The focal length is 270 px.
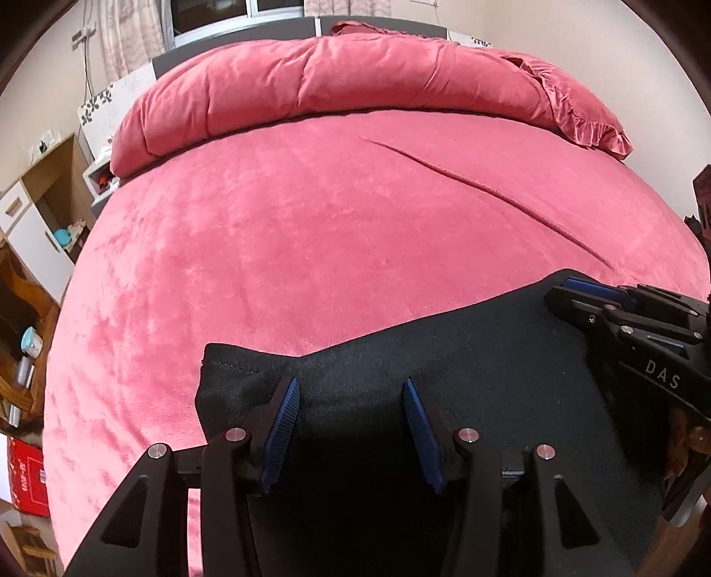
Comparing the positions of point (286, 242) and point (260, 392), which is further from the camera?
point (286, 242)

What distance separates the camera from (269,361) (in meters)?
0.13

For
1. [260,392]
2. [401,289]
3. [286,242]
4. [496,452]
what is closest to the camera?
[496,452]

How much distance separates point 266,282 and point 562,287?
20.3cm

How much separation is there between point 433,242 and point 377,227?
0.156 ft

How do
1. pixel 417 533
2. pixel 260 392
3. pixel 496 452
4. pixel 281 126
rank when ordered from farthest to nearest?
pixel 281 126, pixel 260 392, pixel 417 533, pixel 496 452

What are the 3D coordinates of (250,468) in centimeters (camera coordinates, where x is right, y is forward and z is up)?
(-2.8, 6.5, -4.6)

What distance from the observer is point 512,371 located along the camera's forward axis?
0.12 m

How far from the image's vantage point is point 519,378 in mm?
122

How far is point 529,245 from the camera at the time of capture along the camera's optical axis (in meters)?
0.21

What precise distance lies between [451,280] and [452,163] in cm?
20.4

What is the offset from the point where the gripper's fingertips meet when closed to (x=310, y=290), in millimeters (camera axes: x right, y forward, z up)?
(-26, 52, 47)

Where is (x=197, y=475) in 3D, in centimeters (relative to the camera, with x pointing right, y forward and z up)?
(-4.5, 6.1, -5.0)

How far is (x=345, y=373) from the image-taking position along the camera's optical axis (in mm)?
129

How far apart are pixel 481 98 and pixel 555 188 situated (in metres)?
0.35

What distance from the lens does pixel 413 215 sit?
22.7 cm

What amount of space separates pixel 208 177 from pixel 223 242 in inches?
6.59

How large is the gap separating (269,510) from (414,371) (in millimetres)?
96

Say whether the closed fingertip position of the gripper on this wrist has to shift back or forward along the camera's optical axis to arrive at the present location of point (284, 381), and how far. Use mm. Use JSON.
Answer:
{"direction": "back", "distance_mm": 21}

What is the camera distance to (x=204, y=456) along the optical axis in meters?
0.06

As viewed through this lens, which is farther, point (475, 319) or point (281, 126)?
point (281, 126)

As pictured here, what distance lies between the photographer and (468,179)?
0.842 feet

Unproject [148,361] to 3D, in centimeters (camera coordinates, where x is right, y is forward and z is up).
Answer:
(-14.3, 15.4, -3.8)

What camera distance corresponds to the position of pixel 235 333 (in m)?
0.17

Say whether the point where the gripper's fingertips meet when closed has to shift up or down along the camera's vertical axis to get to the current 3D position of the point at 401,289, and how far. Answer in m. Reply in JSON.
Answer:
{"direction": "up", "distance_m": 0.048}

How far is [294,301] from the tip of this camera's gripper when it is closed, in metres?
0.07

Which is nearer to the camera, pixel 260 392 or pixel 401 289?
pixel 260 392
